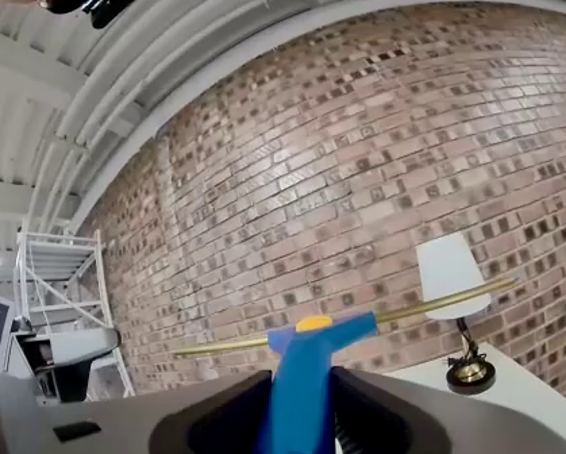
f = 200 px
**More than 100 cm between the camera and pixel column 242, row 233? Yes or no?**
no

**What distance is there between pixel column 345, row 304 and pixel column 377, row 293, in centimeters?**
Estimated: 11.4 cm.

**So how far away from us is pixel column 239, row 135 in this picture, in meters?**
0.944 m, roughly.

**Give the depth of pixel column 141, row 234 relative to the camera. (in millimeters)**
Depth: 1138 mm.

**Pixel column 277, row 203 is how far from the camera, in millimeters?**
I'd say 793 mm.

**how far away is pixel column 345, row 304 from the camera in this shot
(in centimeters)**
Looks like 62.1 cm.

